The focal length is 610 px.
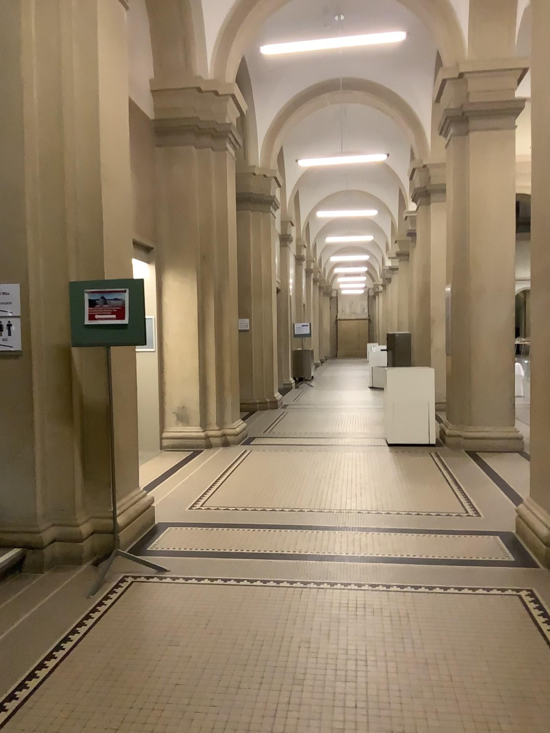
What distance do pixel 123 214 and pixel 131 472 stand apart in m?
1.82

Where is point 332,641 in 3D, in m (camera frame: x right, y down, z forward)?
(0.26, 1.31, 2.88)

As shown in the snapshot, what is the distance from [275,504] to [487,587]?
6.37 ft

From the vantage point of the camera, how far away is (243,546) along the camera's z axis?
413cm

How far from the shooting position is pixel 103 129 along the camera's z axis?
414 centimetres

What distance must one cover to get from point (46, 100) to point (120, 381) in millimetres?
1879

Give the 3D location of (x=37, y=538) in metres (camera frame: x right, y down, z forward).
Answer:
(-1.53, 1.11, 3.90)

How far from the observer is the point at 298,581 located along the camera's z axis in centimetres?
356

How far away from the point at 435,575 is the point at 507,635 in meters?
0.72

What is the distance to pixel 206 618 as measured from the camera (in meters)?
3.12

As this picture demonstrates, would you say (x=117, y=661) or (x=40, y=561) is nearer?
(x=117, y=661)

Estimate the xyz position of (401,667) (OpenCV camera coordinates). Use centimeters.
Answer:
(54, 132, 265)

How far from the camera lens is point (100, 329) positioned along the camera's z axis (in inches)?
145

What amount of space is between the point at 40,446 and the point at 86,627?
1.32 m

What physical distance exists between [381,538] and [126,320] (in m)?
2.28

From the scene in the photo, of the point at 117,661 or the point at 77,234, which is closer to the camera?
the point at 117,661

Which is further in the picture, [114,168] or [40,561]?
[114,168]

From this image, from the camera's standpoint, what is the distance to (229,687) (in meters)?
2.53

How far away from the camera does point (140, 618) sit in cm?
313

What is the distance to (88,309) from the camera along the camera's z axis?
369 centimetres

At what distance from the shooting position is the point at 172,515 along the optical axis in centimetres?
477

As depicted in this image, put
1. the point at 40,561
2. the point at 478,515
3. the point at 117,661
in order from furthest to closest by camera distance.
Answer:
1. the point at 478,515
2. the point at 40,561
3. the point at 117,661

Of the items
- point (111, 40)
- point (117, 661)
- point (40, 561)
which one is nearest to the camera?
point (117, 661)
